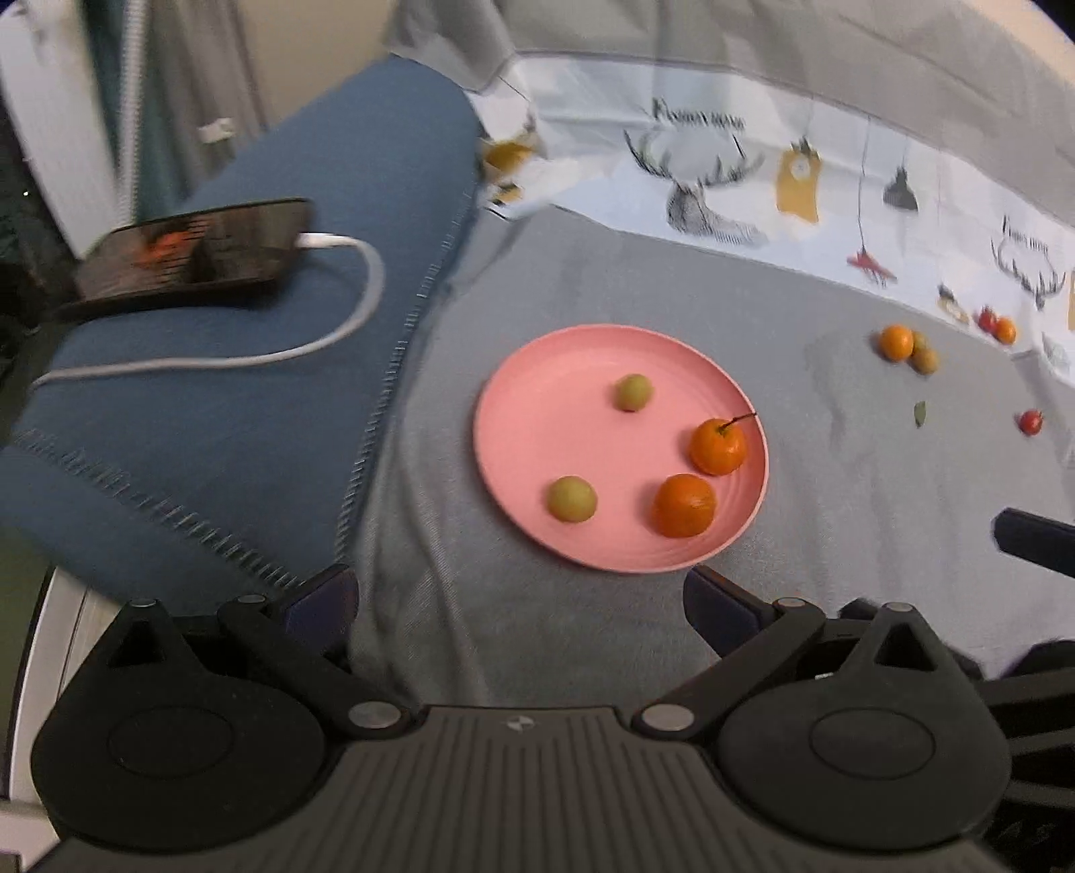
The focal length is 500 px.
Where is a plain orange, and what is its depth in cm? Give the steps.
Pixel: (684, 506)
Endpoints: (680, 538), (687, 473)
Apparent size = sqrt((687 - 680)^2 + (538 - 473)^2) = 65 px
Actual size ≈ 4.1 cm
Depth = focal length * actual size / apparent size = 500 * 4.1 / 65 = 31.5 cm
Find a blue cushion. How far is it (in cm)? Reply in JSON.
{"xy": [202, 416], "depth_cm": 18.3}
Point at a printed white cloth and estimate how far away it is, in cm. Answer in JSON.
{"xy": [740, 195], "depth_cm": 54.0}
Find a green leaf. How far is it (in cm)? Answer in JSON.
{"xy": [919, 413], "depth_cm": 37.1}
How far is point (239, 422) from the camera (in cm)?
19.4
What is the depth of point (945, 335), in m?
0.43
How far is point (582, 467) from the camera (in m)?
0.33
